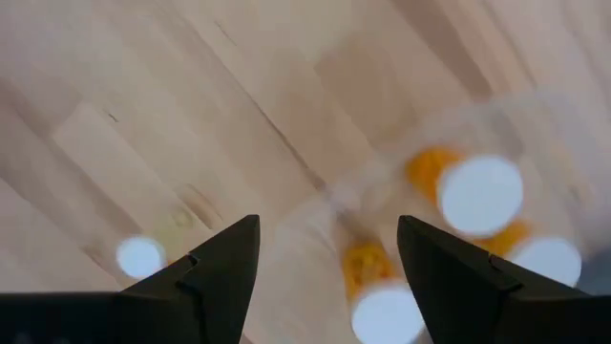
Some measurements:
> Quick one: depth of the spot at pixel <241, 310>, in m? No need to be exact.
0.08
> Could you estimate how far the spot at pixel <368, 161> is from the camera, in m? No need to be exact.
0.23
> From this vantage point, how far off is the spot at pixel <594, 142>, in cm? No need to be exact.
24
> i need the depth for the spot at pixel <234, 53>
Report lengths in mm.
214
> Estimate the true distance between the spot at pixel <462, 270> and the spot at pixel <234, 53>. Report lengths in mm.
197
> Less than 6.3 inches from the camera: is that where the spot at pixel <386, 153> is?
no
